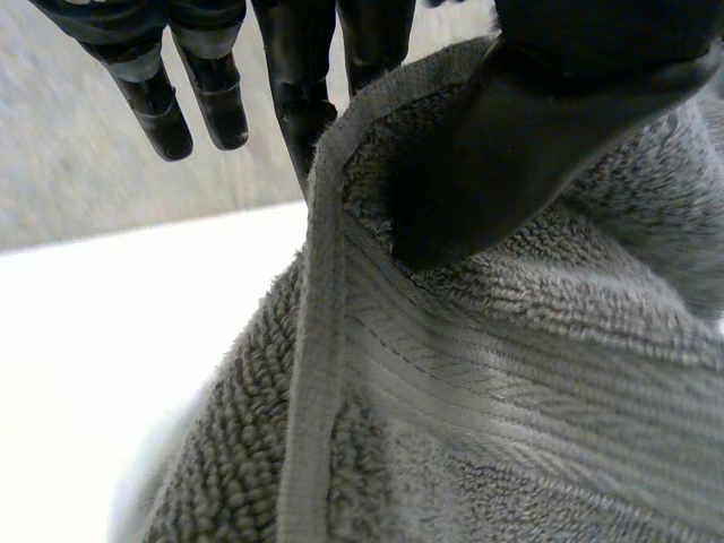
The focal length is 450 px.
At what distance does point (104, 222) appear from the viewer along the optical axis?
0.600 meters

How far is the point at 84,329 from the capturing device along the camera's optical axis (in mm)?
342

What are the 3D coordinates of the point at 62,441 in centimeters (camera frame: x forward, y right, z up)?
(23.2, -15.8, -8.8)

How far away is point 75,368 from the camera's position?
294 millimetres

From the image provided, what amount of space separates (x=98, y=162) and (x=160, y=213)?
0.097 m

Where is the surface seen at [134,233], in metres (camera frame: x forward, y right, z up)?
(0.607, -0.315, 0.057)

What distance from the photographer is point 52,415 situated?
0.822ft

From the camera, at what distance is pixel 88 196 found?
1.907 ft

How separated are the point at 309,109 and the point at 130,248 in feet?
1.570

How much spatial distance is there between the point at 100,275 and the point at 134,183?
197 millimetres

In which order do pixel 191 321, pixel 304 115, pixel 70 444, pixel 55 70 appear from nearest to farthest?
pixel 304 115
pixel 70 444
pixel 191 321
pixel 55 70

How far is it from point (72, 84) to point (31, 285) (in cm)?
26.2

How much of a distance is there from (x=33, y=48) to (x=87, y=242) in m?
0.231

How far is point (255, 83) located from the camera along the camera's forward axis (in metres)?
0.624

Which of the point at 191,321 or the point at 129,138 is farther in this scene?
the point at 129,138

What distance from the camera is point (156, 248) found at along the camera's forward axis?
53.1 centimetres

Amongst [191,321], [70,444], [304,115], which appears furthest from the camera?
[191,321]

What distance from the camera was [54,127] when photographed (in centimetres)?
54.1

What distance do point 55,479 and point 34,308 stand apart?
23.6 cm

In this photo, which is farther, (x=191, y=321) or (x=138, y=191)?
(x=138, y=191)

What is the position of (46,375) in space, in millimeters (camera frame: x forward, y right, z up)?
(287, -206, -65)

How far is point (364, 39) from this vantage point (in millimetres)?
134
